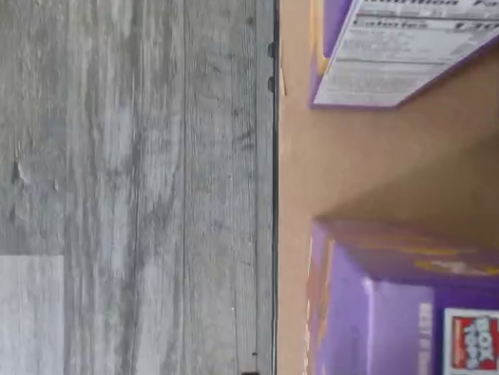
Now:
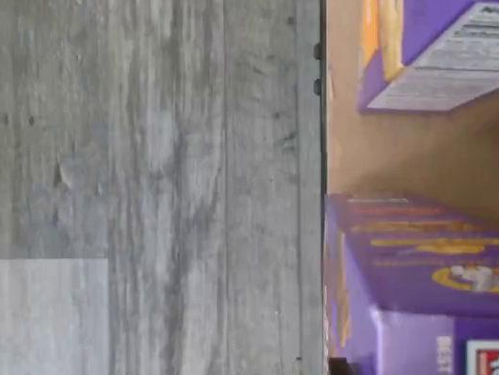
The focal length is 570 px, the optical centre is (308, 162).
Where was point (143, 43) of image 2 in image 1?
[103, 40]
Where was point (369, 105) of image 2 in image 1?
[315, 100]
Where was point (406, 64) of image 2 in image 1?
[327, 56]
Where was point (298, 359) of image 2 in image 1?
[254, 354]
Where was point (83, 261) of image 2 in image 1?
[38, 257]
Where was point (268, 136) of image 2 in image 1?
[226, 134]
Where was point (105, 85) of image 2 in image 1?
[64, 81]
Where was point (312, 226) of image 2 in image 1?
[269, 222]
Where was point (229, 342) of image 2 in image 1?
[185, 337]
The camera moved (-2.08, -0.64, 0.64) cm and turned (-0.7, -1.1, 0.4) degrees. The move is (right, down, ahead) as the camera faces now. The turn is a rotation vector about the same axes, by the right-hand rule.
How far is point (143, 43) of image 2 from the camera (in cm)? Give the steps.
Match in image 1: (103, 40)
Lens distortion: small
Corrected for the turn = (103, 40) rotated by (0.7, 1.1, -0.4) degrees = (114, 35)
Shift in x = 114 - 143 = -29 px
Pixels from centre = 114 - 308 = -194 px
Depth = (focal length * move right - pixels from centre * move ahead) / shift = (570 * (-2.08) - (-194) * 0.64) / (-29) = (-1185.6 - (-124.16)) / (-29) = -1061.44 / (-29) = 36.6 cm
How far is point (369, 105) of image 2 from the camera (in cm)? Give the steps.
Match in image 1: (315, 100)
Lens distortion: small
Corrected for the turn = (315, 100) rotated by (0.7, 1.1, -0.4) degrees = (326, 93)
Shift in x = 326 - 369 = -43 px
Pixels from centre = 326 - 308 = 18 px
Depth = (focal length * move right - pixels from centre * move ahead) / shift = (570 * (-2.08) - 18 * 0.64) / (-43) = (-1185.6 - 11.52) / (-43) = -1197.12 / (-43) = 27.8 cm
